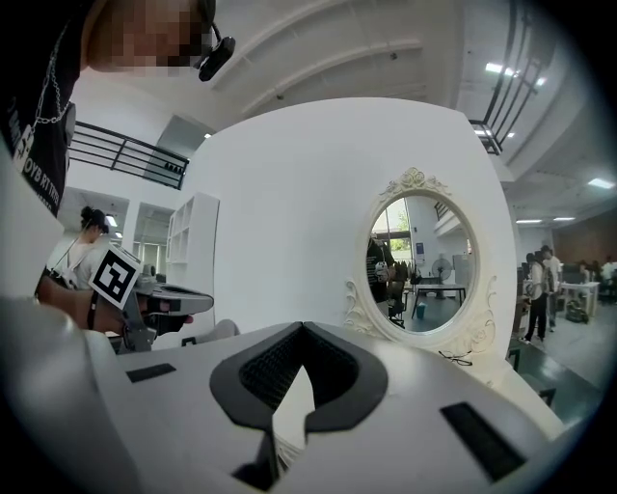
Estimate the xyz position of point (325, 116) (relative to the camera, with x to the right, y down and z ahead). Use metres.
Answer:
(0.146, -0.914, 0.784)

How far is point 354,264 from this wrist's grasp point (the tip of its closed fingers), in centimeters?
52.8

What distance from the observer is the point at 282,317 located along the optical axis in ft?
2.580

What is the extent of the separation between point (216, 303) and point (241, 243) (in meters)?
0.636

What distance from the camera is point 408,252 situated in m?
0.538

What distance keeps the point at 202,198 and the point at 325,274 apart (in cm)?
129.6

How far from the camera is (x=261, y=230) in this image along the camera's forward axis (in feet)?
3.059

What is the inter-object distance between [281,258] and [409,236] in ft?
2.112

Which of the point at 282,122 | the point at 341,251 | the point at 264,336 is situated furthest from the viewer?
the point at 282,122

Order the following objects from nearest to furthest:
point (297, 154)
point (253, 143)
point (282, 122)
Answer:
point (297, 154)
point (282, 122)
point (253, 143)

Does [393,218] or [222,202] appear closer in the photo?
[393,218]

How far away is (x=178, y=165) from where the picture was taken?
2.558m

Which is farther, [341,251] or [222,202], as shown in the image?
[222,202]

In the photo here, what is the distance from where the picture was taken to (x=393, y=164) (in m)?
0.555

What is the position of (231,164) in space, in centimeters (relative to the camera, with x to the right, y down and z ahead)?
(-75.1, -89.2, 130.1)

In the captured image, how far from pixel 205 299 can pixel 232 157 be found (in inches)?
65.20

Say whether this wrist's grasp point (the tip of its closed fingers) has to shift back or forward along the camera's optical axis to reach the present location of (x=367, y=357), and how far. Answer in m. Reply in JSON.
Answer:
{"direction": "back", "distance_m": 0.047}

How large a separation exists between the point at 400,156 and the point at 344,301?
724 millimetres

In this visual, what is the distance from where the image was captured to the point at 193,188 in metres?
1.892

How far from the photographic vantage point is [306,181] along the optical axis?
0.790 meters

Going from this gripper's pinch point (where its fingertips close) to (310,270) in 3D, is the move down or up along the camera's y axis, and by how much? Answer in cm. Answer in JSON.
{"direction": "down", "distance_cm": 5.0}

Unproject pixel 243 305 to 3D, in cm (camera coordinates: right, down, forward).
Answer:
(-43.4, 39.6, 96.7)

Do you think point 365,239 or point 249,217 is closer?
point 365,239

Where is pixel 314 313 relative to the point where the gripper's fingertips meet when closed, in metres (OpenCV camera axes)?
(0.060, 0.260, 0.583)

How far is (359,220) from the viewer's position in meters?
0.619

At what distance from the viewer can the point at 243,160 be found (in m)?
1.189

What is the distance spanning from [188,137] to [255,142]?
149.29 inches
